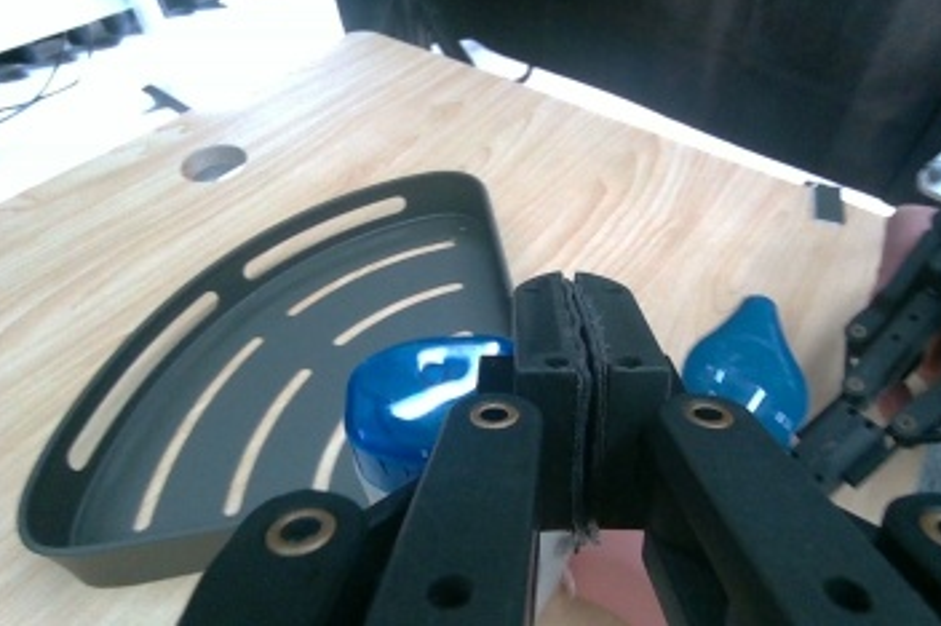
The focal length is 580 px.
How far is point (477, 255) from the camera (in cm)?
39.1
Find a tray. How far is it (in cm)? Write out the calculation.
Position in the image: (199, 432)
Edge pixels: (86, 578), (481, 183)
Apparent size = sqrt((481 - 86)^2 + (578 - 183)^2) = 559 px
True size ≈ 29.1 cm
Depth = focal length * true size / apparent size = 580 * 29.1 / 559 = 30.2 cm
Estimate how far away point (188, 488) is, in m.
0.28
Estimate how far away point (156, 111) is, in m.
1.61
